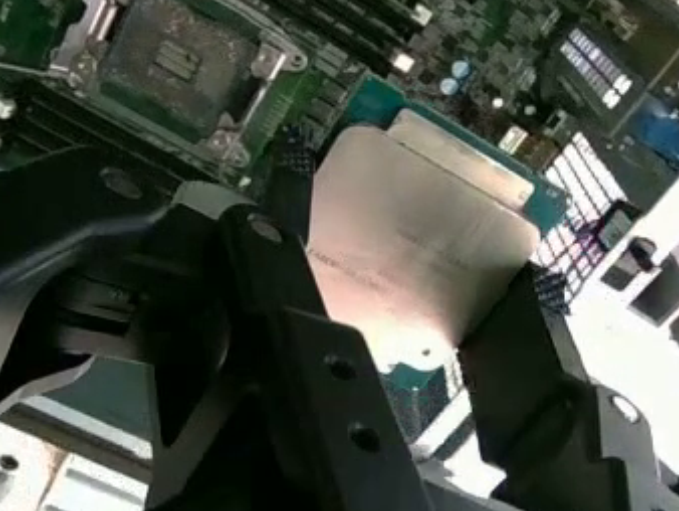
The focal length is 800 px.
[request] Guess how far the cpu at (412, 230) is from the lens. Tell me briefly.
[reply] Looks like 144mm.
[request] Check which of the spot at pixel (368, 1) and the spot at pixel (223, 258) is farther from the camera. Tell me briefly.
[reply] The spot at pixel (368, 1) is further.
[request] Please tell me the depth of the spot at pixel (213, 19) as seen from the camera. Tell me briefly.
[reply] 362mm.
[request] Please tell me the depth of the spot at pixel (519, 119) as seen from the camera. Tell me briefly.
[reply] About 377mm.
